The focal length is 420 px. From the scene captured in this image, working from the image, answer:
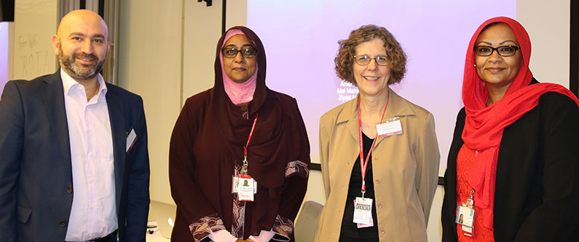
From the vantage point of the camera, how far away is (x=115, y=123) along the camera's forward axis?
2086 millimetres

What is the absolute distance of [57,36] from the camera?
2.12 metres

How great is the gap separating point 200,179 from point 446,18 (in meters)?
2.16

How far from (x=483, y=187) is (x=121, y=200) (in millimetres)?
1659

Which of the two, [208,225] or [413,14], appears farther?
[413,14]

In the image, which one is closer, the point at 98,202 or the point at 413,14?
the point at 98,202

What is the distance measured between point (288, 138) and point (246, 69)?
1.43ft

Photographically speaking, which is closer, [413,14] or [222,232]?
[222,232]

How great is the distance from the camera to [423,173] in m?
2.08

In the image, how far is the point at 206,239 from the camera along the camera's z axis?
2.12 metres

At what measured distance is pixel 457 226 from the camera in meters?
1.86

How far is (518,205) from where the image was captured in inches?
62.1

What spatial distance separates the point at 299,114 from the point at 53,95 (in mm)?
1249

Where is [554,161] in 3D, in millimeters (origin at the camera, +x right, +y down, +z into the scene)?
(961, 147, 1511)

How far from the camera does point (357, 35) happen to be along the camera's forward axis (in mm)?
2162

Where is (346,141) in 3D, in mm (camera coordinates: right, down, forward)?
(292, 103, 2145)

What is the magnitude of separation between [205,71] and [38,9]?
208cm

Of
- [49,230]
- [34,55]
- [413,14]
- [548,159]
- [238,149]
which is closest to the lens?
[548,159]

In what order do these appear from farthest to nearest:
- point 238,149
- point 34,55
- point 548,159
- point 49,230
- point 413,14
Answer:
point 34,55 > point 413,14 > point 238,149 > point 49,230 > point 548,159

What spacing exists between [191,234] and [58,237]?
0.62 meters

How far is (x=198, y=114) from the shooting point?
2264 millimetres

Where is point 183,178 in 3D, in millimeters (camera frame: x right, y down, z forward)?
(-555, 300, 2189)

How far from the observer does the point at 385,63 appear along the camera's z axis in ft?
6.91
